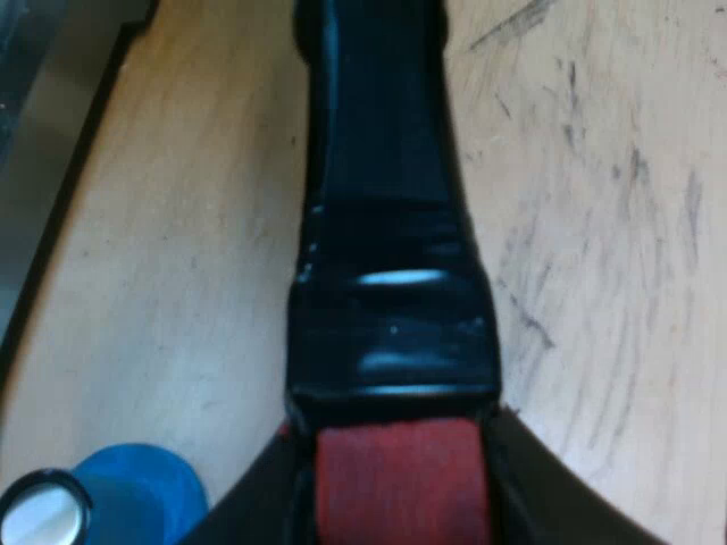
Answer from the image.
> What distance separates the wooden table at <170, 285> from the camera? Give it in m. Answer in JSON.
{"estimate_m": 0.248}
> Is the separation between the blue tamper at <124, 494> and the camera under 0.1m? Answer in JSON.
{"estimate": false}
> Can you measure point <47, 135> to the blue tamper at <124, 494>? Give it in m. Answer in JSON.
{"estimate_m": 0.119}
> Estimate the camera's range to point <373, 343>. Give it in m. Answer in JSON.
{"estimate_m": 0.086}
